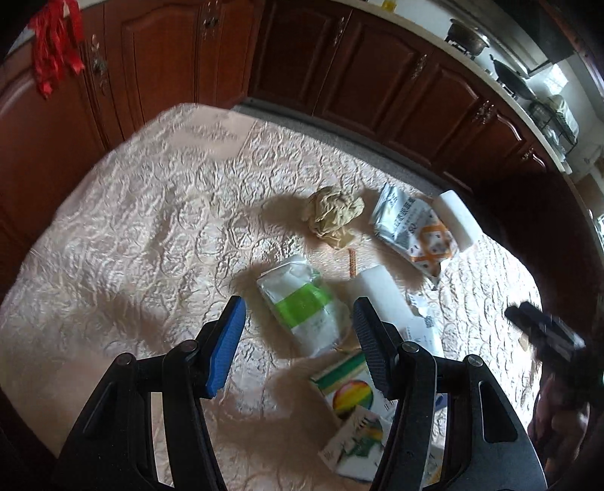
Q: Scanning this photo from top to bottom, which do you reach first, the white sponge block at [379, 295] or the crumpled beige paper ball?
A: the crumpled beige paper ball
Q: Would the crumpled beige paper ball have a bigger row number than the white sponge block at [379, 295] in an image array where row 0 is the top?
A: no
